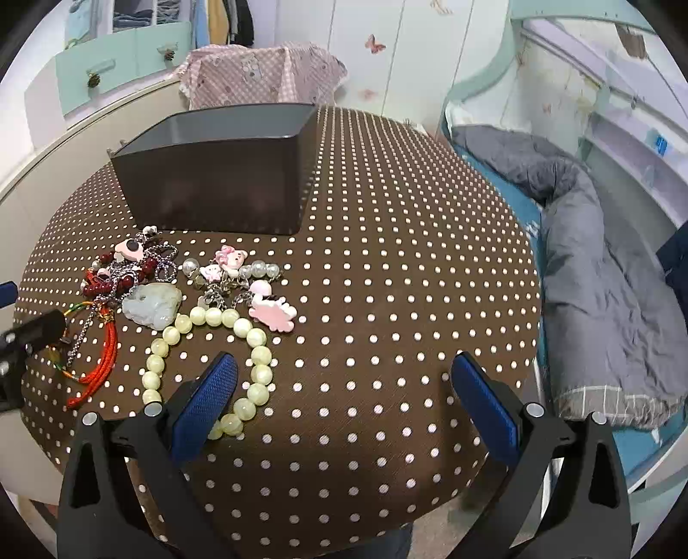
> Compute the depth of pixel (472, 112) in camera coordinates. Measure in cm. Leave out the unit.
127.8
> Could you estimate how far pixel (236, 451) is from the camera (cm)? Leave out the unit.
8.9
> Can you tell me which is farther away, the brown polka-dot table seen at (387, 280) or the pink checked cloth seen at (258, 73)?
pink checked cloth
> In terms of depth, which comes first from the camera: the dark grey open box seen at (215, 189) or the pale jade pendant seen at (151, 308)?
pale jade pendant
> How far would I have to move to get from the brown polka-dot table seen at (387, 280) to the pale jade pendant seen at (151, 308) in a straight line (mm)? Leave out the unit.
139
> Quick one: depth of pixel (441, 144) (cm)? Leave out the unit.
33.2
